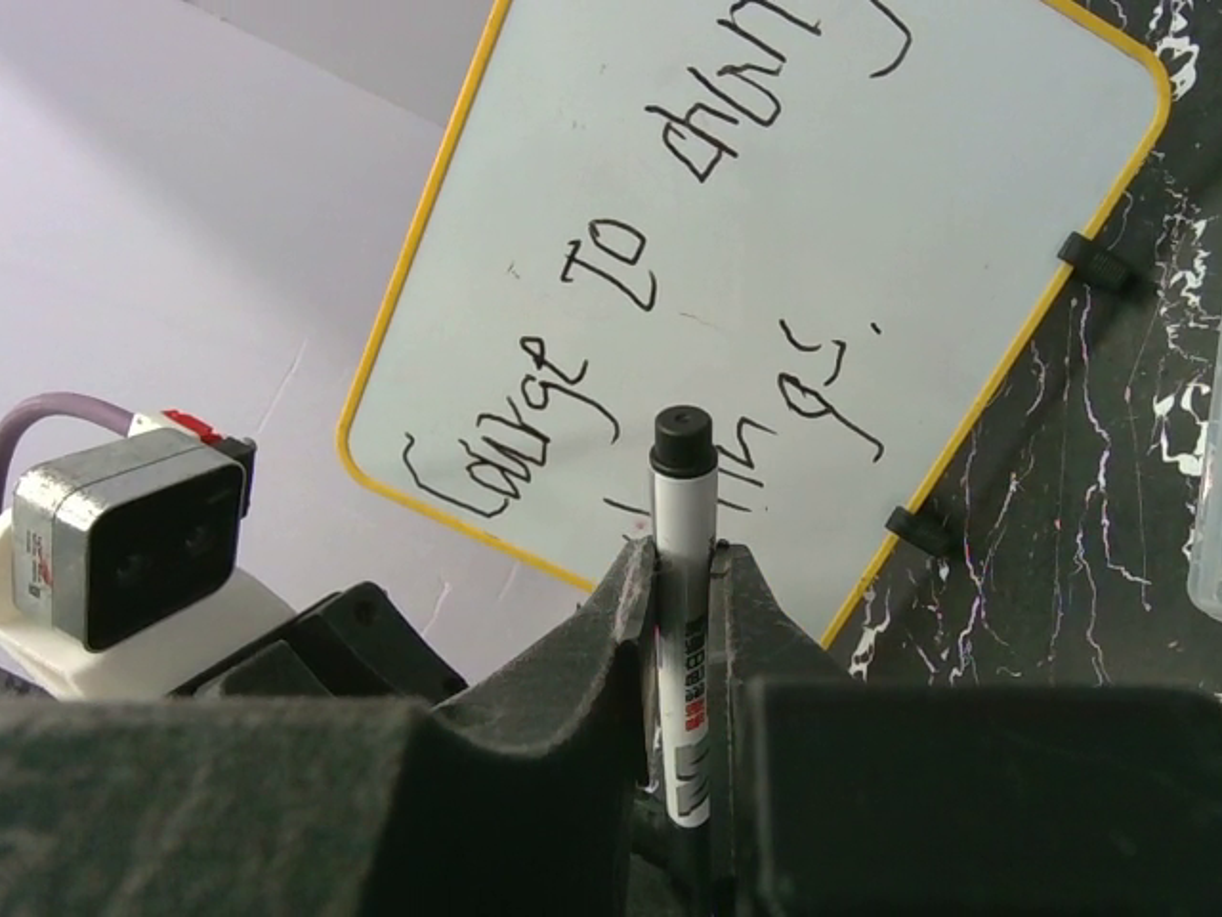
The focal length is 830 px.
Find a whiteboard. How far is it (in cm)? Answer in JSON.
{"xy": [760, 191], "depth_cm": 37.0}
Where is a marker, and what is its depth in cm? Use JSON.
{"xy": [680, 453], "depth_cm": 12.1}
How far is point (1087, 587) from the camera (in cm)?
34.1
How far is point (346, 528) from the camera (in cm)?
72.4
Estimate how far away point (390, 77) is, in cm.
79.8
